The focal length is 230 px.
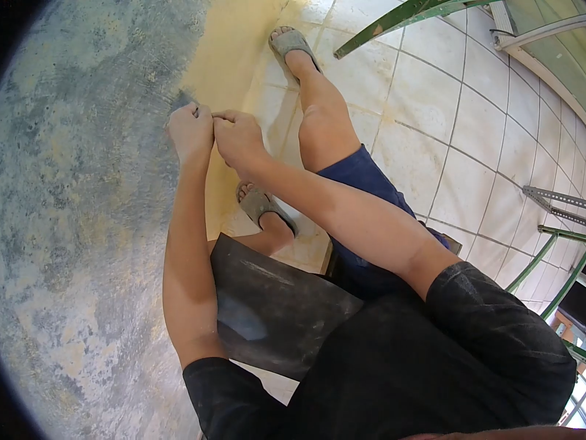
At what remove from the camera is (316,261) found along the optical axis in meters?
0.881

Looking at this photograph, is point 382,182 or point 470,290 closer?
point 470,290

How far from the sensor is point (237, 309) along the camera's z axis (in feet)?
1.099

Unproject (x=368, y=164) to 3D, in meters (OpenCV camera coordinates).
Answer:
(0.112, -0.083, 0.316)

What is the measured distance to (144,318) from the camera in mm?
416

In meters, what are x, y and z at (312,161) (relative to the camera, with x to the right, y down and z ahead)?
(0.027, -0.087, 0.327)

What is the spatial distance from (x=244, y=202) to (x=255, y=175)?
1.526 ft

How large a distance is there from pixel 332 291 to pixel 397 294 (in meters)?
0.119

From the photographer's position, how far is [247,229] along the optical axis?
868mm

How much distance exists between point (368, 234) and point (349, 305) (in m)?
0.155

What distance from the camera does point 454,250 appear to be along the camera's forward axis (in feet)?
1.505

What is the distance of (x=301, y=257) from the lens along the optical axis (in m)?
0.861

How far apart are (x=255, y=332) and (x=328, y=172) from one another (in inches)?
11.31

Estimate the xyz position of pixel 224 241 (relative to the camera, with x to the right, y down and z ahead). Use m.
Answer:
(-0.101, 0.032, 0.319)

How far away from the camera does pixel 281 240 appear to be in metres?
0.692

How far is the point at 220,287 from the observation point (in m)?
0.324

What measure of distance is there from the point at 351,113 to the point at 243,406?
821 millimetres

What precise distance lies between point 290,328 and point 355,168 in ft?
0.945

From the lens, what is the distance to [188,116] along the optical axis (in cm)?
29.8
